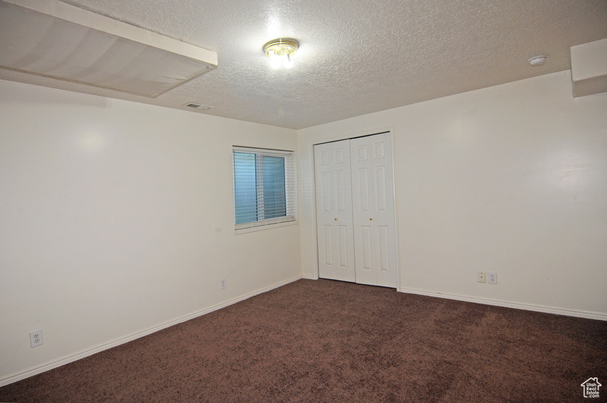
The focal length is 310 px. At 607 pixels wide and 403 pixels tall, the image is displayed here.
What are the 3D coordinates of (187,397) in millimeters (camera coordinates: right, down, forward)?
(-776, 1315, 2055)

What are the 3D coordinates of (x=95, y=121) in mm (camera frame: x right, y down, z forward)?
(-1912, -737, 2816)

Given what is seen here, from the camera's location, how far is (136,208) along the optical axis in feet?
10.1

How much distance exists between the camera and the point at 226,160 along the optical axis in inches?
154

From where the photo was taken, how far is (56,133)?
260cm

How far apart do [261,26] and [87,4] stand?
0.93 metres

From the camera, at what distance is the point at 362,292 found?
4.03 m

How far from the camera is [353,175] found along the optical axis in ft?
14.4

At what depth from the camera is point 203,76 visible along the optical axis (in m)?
2.58

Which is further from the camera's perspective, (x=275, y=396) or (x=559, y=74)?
(x=559, y=74)

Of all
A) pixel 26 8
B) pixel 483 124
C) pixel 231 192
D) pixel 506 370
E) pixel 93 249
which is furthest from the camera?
pixel 231 192

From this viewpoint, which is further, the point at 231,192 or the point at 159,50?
the point at 231,192

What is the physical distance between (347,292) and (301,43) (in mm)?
3076

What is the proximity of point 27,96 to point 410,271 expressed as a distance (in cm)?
421

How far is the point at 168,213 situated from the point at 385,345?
2.52 metres

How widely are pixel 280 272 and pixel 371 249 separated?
4.51 feet

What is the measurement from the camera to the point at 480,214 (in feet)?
11.1

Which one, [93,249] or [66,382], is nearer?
[66,382]

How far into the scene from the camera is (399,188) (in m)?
3.93

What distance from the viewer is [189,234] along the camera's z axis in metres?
3.49

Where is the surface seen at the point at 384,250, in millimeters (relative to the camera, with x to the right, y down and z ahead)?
(1090, 659, 4137)

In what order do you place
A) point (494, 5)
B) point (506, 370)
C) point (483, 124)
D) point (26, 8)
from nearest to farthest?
point (26, 8) < point (494, 5) < point (506, 370) < point (483, 124)

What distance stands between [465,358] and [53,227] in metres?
3.49
